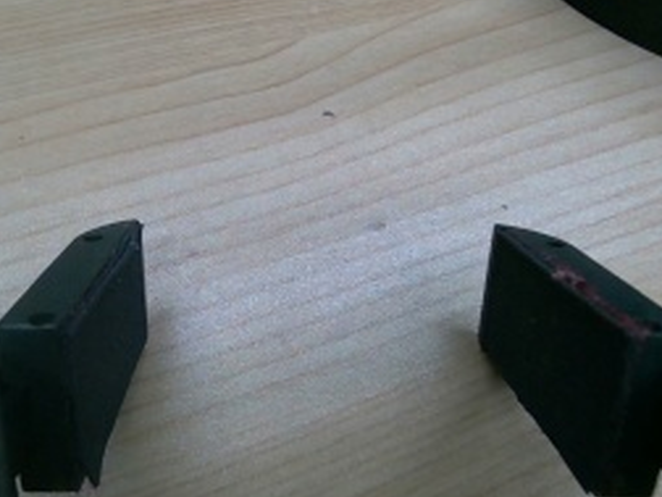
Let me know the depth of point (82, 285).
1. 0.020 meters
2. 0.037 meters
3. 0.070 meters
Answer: 3.
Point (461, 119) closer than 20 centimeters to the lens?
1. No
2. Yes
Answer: 2.
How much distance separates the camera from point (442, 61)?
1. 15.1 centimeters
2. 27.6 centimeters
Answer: 1.
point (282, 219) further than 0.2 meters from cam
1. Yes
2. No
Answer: 2.
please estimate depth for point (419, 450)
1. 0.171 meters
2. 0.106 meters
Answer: 2.
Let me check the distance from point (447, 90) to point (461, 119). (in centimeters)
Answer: 0.9 centimeters
